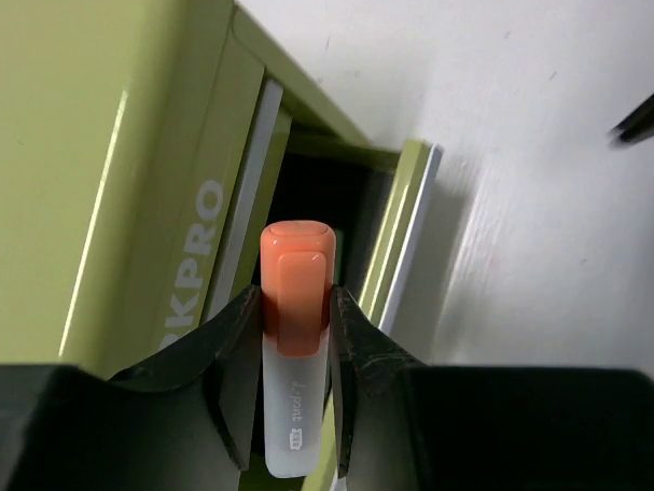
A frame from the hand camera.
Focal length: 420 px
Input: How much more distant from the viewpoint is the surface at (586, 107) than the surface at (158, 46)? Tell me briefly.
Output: 124 millimetres more distance.
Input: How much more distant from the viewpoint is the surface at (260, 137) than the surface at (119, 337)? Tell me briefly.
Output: 50 millimetres more distance.
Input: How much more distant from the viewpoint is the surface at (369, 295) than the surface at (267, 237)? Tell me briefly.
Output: 105 millimetres more distance.
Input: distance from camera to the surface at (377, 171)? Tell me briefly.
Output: Maybe 297 millimetres.
